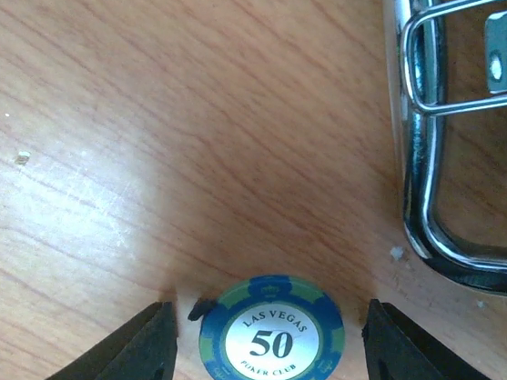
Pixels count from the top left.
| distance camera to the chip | 0.09 m |
